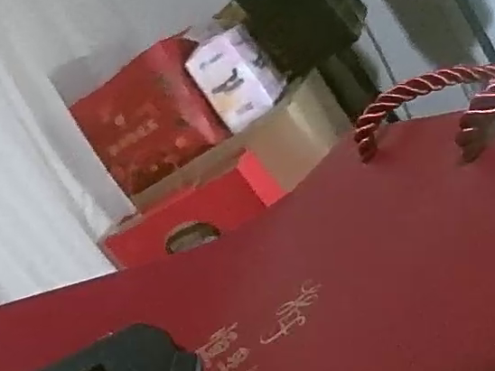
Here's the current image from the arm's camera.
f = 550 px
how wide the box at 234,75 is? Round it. The width of the box at 234,75 is 13 centimeters.
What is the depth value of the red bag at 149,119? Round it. From the lens, the red bag at 149,119 is about 99 centimeters away.
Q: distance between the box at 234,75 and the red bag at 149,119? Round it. From the box at 234,75 to the red bag at 149,119 it is 17 centimeters.
